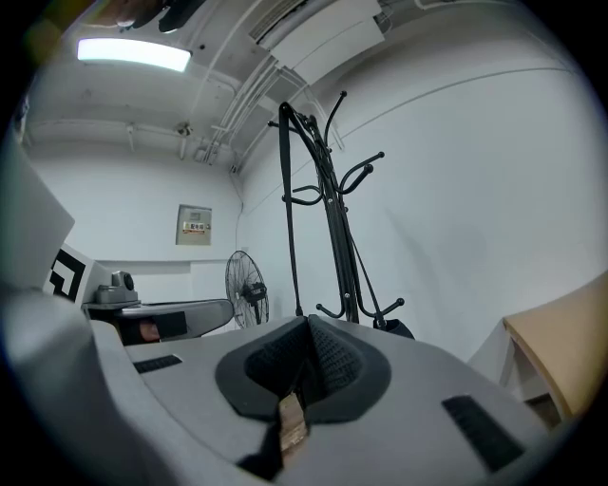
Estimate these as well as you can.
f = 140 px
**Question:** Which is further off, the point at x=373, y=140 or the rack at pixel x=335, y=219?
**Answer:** From the camera's viewpoint, the farther of the point at x=373, y=140 and the rack at pixel x=335, y=219 is the point at x=373, y=140.

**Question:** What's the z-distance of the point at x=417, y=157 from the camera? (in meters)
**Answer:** In this image, the depth of the point at x=417, y=157 is roughly 0.656 meters.

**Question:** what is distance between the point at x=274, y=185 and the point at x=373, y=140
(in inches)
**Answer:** A string stretched from the point at x=274, y=185 to the point at x=373, y=140 would measure 47.6 inches.

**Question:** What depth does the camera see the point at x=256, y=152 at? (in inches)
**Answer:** From the viewpoint of this photo, the point at x=256, y=152 is 79.6 inches away.

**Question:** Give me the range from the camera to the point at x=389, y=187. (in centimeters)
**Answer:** The distance from the camera to the point at x=389, y=187 is 77.9 centimeters.

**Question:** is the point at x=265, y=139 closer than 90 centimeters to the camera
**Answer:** no

